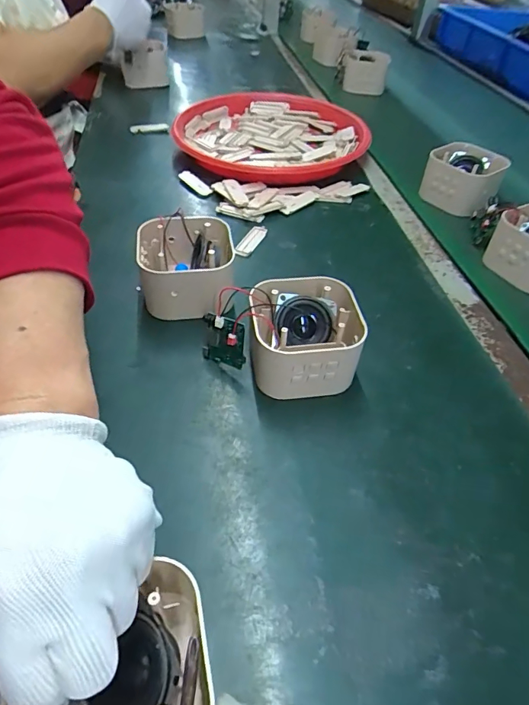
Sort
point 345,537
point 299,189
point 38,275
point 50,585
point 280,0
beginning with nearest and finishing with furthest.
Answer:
point 50,585 < point 38,275 < point 345,537 < point 299,189 < point 280,0

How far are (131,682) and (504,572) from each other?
0.229 m

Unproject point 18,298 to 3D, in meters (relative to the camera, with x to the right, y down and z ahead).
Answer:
(-0.124, -0.028, 0.228)

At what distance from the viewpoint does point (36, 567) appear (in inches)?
6.57

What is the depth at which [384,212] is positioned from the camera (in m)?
0.580

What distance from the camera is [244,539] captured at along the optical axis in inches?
11.66

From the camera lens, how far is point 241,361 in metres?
0.379

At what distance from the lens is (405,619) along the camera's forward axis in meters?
0.268

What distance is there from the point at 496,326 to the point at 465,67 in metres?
0.916

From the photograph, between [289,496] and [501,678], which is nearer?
[501,678]

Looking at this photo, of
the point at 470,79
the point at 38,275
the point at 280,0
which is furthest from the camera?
the point at 280,0

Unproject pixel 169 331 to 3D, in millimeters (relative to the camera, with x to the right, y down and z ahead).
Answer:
(-90, -20, 430)

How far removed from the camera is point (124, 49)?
817 millimetres

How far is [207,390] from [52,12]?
0.856 meters

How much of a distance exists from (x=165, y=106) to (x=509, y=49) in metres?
0.727

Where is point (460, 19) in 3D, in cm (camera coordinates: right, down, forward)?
(46.5, -79.3, 107.6)

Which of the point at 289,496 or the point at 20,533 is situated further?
the point at 289,496

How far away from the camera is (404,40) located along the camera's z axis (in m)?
1.334

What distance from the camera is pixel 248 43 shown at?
1.193 m

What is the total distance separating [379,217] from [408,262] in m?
0.090

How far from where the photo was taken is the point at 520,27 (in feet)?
3.477

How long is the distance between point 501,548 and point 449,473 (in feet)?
0.187

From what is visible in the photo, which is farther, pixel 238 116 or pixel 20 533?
pixel 238 116
